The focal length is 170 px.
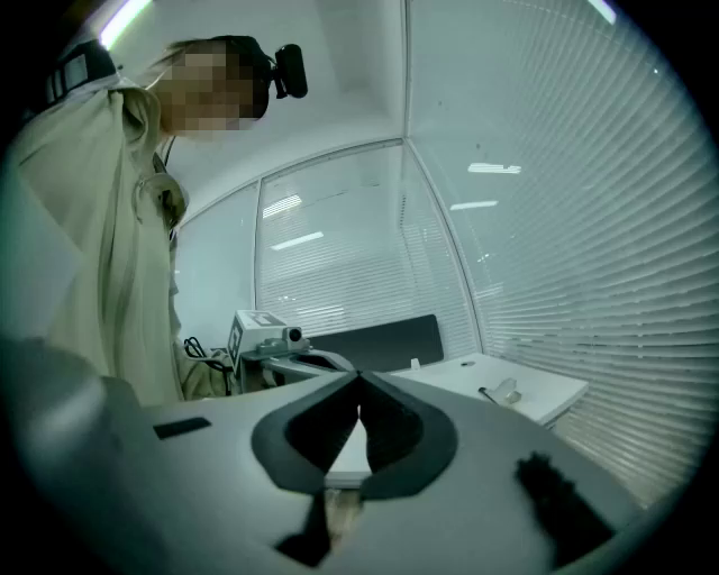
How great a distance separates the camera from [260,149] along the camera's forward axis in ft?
4.402

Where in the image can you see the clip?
(501, 392)

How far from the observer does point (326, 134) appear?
122.9 centimetres

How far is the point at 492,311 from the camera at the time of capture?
67.3 cm

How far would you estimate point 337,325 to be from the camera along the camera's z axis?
0.903 meters

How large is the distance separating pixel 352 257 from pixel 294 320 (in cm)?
49.6

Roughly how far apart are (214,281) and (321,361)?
4.800 feet

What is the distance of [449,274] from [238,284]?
137.2cm

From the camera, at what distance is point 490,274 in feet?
2.143

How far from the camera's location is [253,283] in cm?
100.7

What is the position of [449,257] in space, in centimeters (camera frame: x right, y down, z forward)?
(50.9, -16.2, 89.3)

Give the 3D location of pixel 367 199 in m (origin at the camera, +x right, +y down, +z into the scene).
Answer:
(0.050, -0.572, 1.046)

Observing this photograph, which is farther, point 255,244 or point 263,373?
point 255,244

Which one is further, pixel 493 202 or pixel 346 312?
pixel 346 312

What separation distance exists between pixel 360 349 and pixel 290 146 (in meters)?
1.820

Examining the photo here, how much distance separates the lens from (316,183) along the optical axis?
1.142 m

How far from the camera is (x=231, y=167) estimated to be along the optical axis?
1372 millimetres
